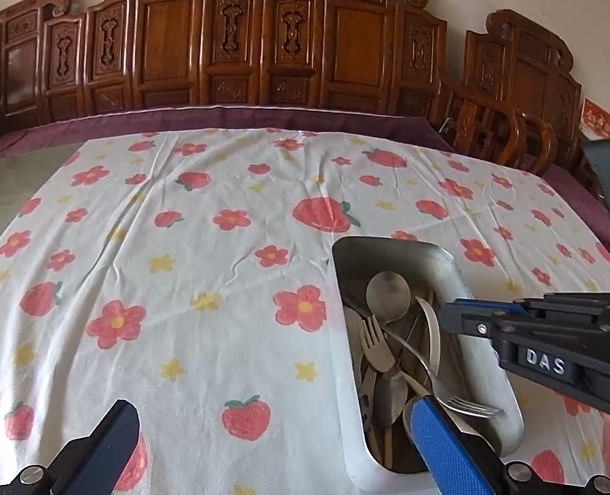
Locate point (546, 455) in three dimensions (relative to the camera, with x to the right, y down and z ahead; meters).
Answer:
(0.219, 0.167, 0.206)

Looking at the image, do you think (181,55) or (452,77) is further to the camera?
(452,77)

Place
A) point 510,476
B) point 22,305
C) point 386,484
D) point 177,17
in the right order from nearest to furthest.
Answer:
point 510,476
point 386,484
point 22,305
point 177,17

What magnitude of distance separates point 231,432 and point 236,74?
123.0 cm

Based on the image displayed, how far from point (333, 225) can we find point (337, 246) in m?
0.117

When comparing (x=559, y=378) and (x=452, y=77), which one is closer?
(x=559, y=378)

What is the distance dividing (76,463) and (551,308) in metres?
0.240

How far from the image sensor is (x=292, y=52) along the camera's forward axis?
3.705 feet

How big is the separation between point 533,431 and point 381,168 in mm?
458

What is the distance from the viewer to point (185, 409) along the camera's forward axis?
0.218 m

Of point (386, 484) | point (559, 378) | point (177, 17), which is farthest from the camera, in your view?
point (177, 17)

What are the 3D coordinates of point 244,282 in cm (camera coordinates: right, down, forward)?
(-5.8, 3.3, 32.6)

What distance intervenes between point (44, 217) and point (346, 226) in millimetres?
417

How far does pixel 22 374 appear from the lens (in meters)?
0.209

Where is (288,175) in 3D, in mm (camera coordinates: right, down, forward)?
(-22, -107, 506)

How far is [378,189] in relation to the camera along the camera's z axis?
0.507m

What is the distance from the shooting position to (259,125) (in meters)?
0.992

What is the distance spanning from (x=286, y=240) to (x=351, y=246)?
94 mm

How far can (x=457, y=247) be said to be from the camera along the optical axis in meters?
0.418

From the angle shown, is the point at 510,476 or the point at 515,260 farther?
the point at 515,260

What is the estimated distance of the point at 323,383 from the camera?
0.250 metres

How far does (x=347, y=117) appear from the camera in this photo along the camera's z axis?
44.96 inches

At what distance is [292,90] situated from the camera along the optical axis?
3.914 feet
